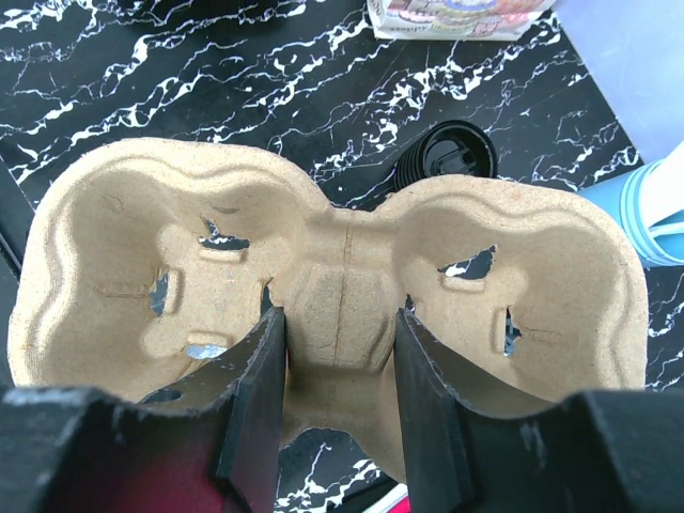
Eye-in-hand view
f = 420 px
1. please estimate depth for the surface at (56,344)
about 13.6 centimetres
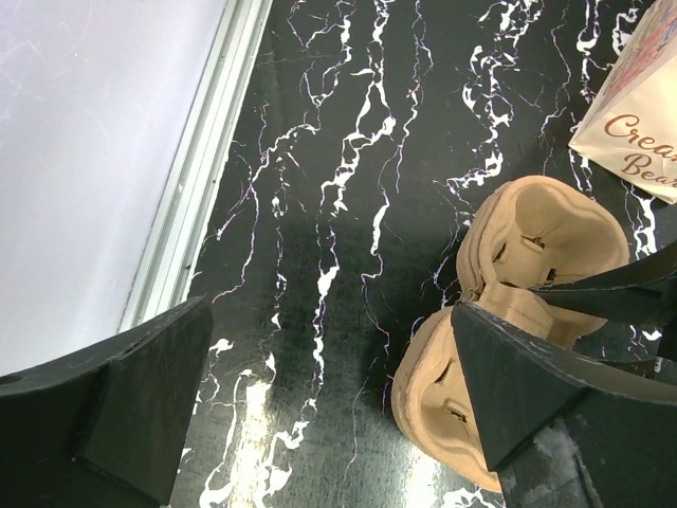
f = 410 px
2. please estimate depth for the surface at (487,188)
about 38.2 centimetres
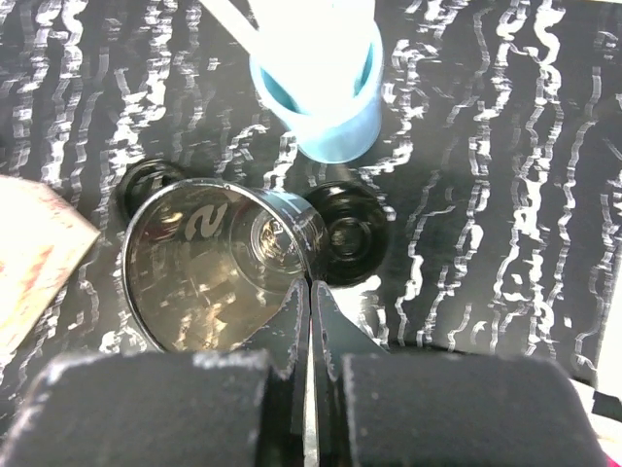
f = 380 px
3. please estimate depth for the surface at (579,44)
about 42.0 centimetres
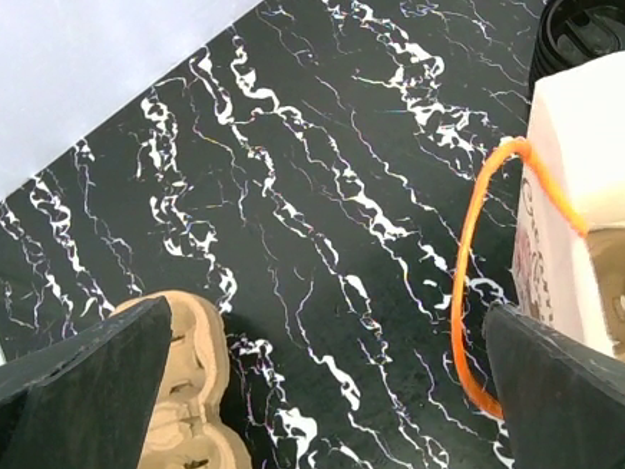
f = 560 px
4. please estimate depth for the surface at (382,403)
about 45.5 centimetres
